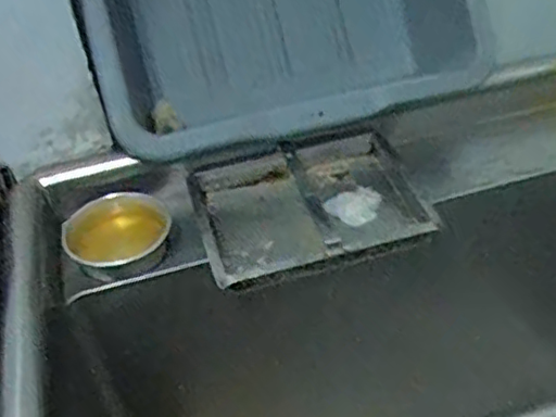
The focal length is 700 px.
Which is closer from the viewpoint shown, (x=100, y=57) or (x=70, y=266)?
(x=70, y=266)

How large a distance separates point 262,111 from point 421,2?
283 mm

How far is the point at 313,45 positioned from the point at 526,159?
14.72 inches

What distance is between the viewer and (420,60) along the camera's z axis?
1070 millimetres

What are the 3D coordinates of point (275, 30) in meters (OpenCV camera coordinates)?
(-0.004, -0.268, 1.061)

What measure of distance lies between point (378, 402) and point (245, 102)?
21.18 inches

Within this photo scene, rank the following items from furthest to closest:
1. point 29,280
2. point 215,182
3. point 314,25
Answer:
point 314,25 > point 215,182 > point 29,280

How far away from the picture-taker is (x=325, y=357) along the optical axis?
42.80 inches

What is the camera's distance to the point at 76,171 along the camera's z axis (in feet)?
2.714

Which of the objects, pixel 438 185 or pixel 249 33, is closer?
pixel 438 185

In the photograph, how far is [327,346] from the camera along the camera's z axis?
42.54 inches

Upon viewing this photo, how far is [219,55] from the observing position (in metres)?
1.046

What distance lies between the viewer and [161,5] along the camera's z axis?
36.07 inches

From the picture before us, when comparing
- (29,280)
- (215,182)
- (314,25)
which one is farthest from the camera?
(314,25)

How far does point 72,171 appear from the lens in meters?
0.830

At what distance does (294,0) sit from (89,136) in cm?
39.7

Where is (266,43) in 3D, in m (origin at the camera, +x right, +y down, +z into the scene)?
(-0.017, -0.250, 1.069)

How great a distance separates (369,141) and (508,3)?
1.724ft

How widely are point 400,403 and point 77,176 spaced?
66.7 centimetres

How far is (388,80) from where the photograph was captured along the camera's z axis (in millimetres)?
1073

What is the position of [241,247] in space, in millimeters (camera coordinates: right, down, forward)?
(-39, 41, 757)

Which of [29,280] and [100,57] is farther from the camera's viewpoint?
[100,57]

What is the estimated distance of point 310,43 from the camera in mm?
1065
